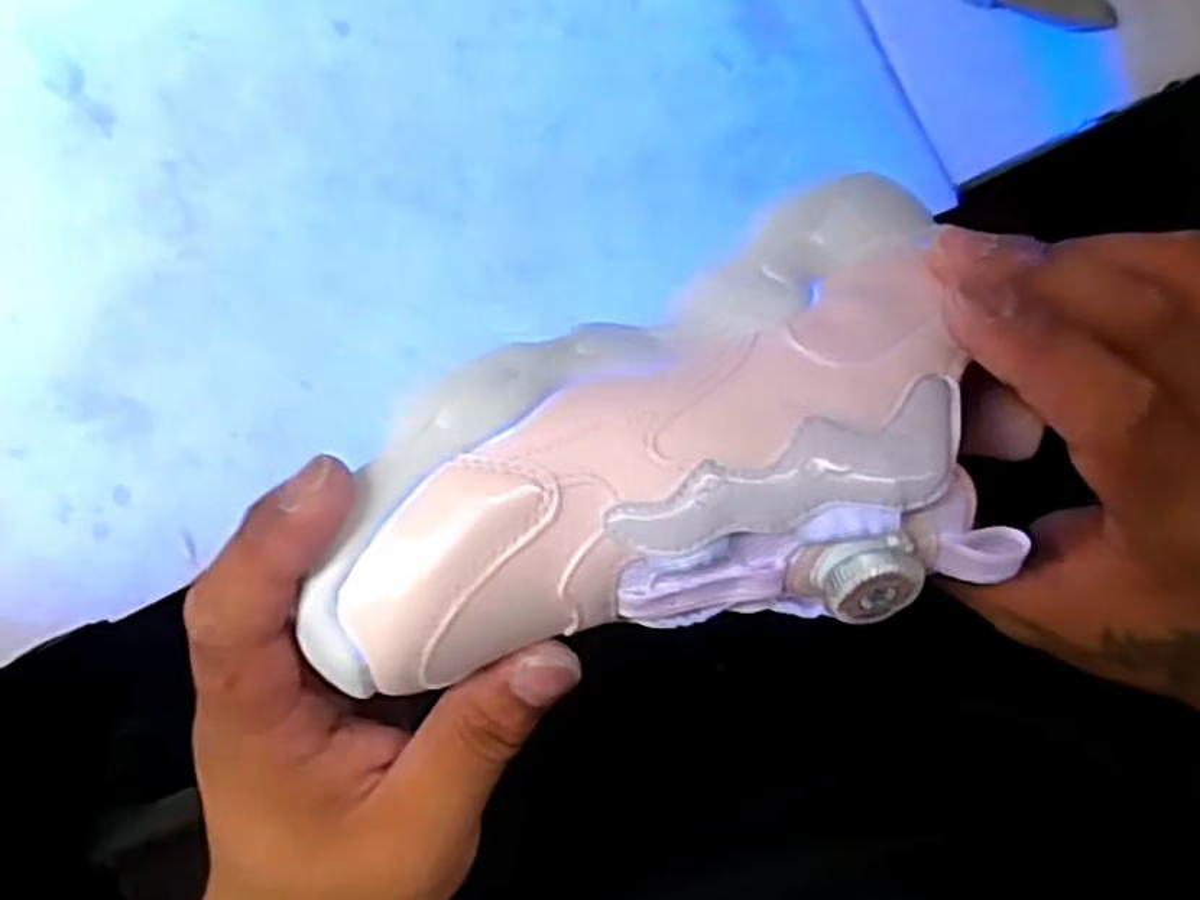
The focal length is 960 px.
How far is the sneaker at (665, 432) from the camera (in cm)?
25.4
